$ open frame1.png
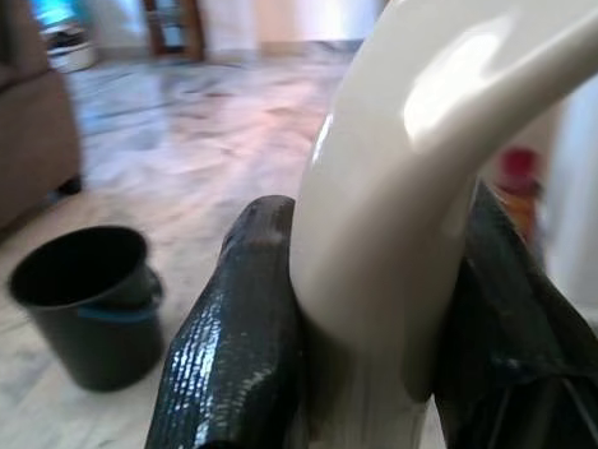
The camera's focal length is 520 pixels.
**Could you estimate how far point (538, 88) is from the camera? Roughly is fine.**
Approx. 3 inches

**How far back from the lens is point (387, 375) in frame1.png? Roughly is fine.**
Approx. 3 inches

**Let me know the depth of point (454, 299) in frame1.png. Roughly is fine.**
Approx. 3 inches

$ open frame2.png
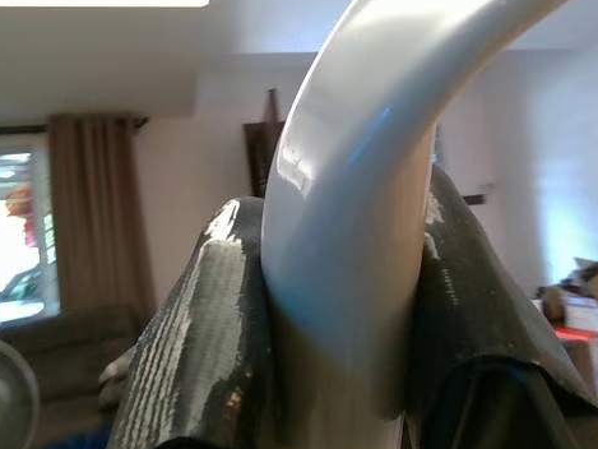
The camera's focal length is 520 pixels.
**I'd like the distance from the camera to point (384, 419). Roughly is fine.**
Approx. 3 inches

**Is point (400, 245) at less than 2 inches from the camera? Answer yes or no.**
No

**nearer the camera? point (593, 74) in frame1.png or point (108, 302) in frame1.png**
Point (593, 74) in frame1.png

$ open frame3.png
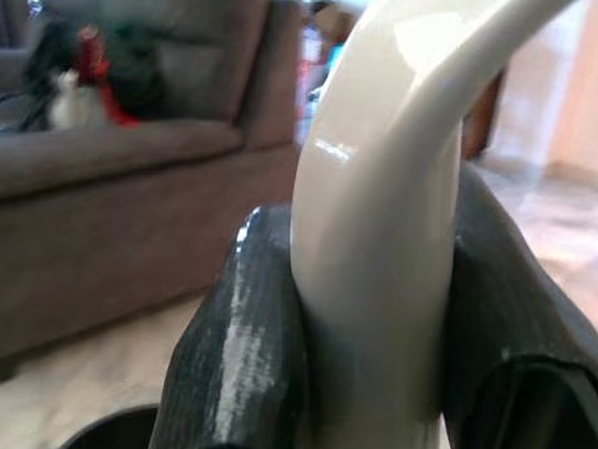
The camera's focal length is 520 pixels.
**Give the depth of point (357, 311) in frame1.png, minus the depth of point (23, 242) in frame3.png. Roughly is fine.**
-37 inches

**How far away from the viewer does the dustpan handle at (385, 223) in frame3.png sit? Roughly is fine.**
Approx. 2 inches

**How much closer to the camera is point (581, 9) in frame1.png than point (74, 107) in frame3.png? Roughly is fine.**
47 inches

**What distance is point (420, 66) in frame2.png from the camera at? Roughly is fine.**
Approx. 3 inches

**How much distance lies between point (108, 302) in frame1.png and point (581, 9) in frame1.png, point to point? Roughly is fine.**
Approx. 38 inches

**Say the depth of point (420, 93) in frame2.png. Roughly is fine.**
Approx. 3 inches

